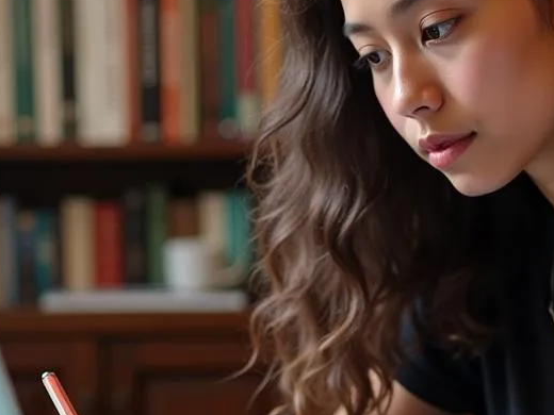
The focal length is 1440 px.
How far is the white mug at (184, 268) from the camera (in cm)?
260.7
